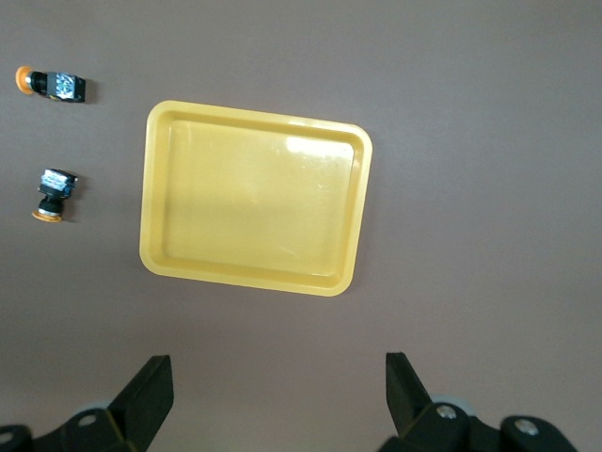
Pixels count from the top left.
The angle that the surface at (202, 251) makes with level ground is 0 degrees.
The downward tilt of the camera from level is 81 degrees.
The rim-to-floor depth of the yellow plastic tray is 2.8 cm.
